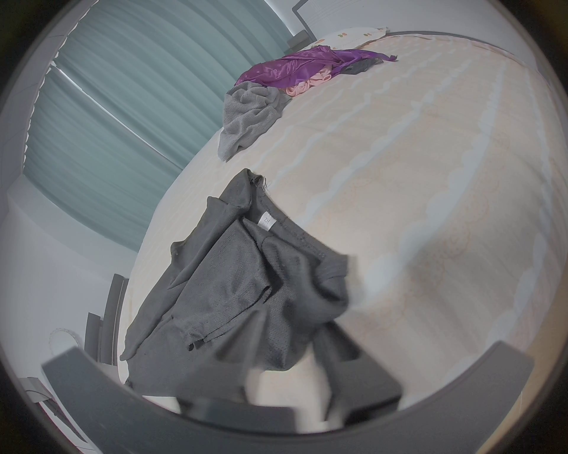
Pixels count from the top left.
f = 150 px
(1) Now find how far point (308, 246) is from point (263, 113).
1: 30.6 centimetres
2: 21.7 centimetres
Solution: 1
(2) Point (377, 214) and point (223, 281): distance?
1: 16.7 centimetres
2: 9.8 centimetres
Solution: 1
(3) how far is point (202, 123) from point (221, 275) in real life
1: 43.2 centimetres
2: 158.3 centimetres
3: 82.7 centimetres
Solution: 2
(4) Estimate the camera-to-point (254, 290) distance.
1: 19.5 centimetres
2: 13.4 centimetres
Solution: 2
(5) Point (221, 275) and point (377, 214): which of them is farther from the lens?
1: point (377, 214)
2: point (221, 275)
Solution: 2
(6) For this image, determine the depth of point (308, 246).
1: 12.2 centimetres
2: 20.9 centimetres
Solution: 1
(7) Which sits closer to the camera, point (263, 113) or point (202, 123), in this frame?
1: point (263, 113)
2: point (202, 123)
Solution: 1
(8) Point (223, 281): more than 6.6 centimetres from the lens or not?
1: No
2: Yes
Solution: 2
